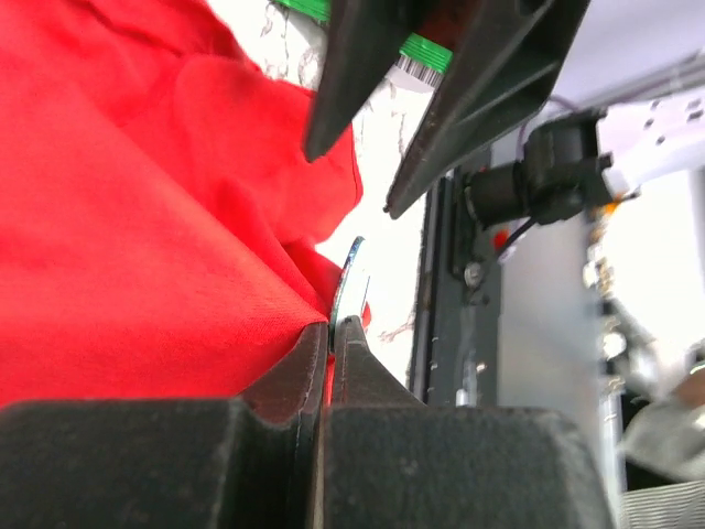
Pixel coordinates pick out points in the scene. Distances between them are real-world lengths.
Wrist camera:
range the spot at pixel x=386, y=284 to the spot at pixel x=138, y=334:
253 millimeters
less depth (the spot at pixel x=191, y=112 vs the spot at pixel x=138, y=334):
The spot at pixel x=138, y=334
closer to camera (the spot at pixel x=45, y=365 vs the spot at pixel x=386, y=284):
The spot at pixel x=45, y=365
sensor-to-spot at pixel x=160, y=213 distance:
149 millimeters
the spot at pixel x=412, y=161 observed depth:
150 millimeters
Euclidean distance the spot at pixel x=412, y=161 to the spot at pixel x=541, y=352:
511 millimeters
